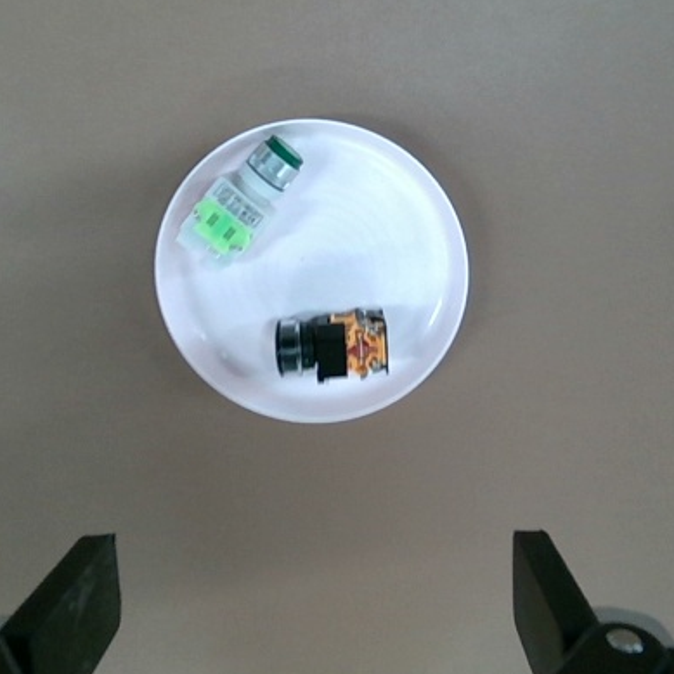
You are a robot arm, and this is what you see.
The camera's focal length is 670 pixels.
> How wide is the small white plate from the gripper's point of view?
18.4 cm
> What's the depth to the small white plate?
40.6 cm
